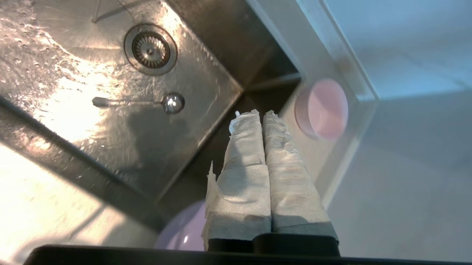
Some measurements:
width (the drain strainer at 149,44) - 12cm
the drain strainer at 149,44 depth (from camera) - 55cm
